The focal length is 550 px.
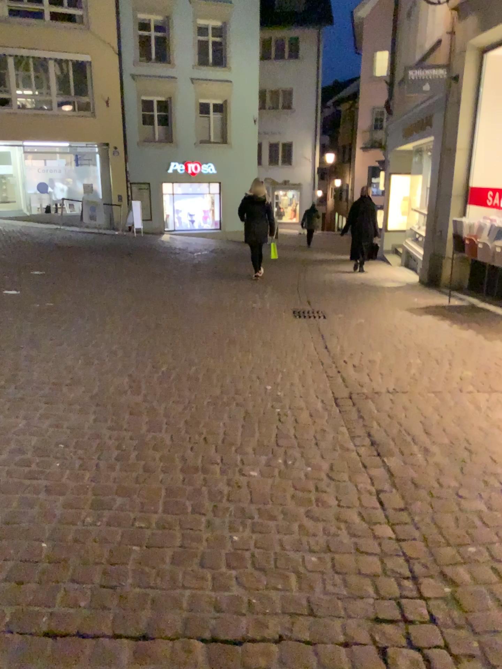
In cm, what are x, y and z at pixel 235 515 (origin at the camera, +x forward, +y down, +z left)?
(227, 77, 6)

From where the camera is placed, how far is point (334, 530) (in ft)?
7.22

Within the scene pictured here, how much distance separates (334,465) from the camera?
2.72 m

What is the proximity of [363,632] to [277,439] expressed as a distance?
4.41ft

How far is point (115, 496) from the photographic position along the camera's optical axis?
2.34 meters

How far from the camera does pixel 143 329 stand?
4965 mm

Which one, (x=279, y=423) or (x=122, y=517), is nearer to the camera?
(x=122, y=517)

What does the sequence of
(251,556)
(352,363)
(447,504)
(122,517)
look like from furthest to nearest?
(352,363), (447,504), (122,517), (251,556)

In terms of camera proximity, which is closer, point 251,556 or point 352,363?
point 251,556

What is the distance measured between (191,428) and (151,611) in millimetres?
1345

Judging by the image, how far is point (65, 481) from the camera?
96.0 inches

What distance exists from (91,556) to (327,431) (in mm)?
1523

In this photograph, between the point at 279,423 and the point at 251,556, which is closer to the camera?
the point at 251,556

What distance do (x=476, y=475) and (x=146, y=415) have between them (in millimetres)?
1766

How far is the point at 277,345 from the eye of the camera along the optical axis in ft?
15.5

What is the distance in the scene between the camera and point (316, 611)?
5.78 feet

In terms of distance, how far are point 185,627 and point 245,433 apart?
4.55ft

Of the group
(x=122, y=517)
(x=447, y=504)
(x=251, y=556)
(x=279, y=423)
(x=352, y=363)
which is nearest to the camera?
(x=251, y=556)

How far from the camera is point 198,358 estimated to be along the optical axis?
168 inches

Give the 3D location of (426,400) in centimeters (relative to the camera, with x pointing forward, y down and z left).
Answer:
(353, 47, -113)

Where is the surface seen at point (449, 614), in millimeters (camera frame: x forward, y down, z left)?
(1788, 932, -649)

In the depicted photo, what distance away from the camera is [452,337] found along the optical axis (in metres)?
4.96

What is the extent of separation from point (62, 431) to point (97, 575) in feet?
3.90
